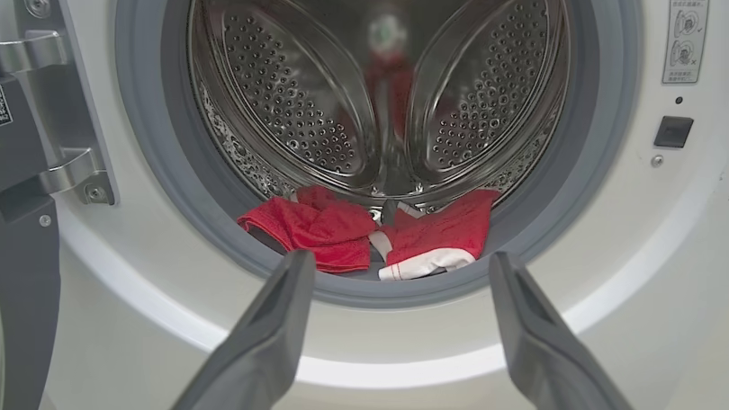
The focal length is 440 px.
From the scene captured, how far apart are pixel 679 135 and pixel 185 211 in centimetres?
34.6

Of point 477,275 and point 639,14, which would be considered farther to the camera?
point 477,275

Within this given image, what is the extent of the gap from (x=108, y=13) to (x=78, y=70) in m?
0.040

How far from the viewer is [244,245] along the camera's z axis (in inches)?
13.56

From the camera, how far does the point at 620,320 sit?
0.337m

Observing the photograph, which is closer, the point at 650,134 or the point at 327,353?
the point at 650,134

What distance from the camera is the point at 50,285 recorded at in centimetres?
28.0

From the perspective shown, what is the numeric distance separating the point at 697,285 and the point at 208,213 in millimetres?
380

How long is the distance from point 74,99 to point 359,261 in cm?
21.9

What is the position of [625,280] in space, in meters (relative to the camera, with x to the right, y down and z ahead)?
(0.201, 0.059, 0.315)

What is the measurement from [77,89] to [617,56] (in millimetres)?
329

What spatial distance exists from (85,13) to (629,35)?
1.041ft

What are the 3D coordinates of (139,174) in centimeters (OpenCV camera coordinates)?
(-15.4, -2.0, 31.8)

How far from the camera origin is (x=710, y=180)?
0.270 meters

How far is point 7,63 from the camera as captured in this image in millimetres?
244

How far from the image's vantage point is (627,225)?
0.303 m

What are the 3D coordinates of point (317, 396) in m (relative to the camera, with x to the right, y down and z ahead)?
(-0.042, 0.172, 0.390)

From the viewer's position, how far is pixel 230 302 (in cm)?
36.2

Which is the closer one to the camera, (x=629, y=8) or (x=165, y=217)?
(x=629, y=8)

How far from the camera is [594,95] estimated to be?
0.871ft

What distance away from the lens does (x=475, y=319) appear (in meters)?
0.360
